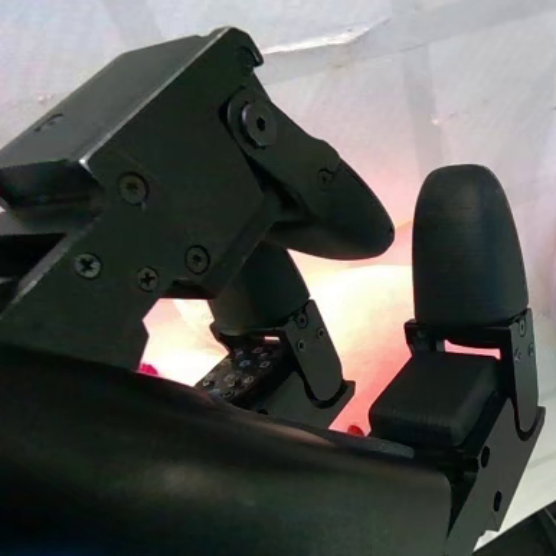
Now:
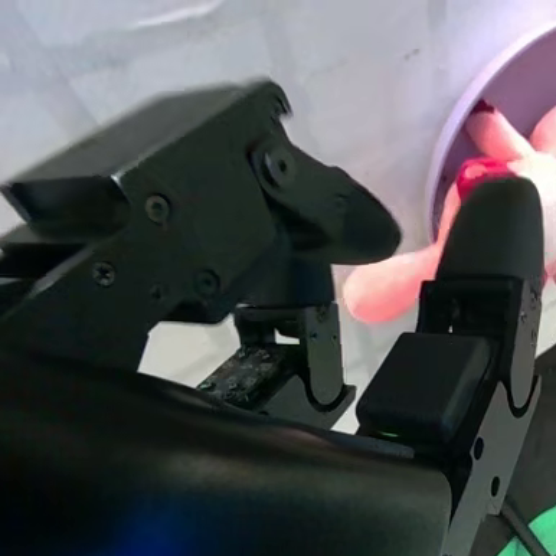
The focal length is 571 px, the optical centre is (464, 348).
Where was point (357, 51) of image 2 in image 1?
[503, 97]
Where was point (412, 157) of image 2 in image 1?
[547, 219]
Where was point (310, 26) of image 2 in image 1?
[454, 66]
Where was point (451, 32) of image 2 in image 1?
out of view
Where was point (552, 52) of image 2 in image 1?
out of view
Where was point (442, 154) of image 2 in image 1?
out of view
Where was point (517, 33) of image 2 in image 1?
out of view
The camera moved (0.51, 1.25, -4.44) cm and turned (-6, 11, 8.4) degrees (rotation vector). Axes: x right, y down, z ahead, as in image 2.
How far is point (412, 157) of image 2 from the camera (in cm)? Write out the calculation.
In image 1: (547, 219)
Lens distortion: small
Without the rotation = (547, 219) rotated by (6, -11, -8.4) degrees = (413, 152)
Parallax in y = 152 - 157 = -5 px, too small to triangulate
Depth: about 35.3 cm
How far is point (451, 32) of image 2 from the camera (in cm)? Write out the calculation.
In image 1: out of view, so can't triangulate
Depth: about 31.2 cm
